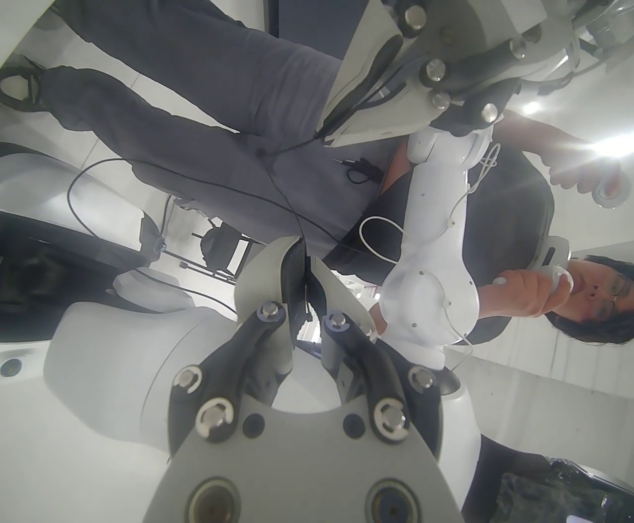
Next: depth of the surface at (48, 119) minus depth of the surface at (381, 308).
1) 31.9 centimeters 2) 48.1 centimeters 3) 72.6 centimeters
1)
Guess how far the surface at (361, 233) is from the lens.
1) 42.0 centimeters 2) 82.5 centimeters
1)
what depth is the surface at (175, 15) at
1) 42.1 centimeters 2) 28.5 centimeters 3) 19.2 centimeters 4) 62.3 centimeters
1)
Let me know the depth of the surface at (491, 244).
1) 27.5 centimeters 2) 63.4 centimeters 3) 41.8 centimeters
3)
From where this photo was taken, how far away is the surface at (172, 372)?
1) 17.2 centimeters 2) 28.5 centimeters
2)
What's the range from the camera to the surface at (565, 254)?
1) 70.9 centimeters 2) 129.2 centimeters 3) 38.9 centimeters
3)
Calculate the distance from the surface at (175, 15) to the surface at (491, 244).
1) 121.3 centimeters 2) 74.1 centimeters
2)
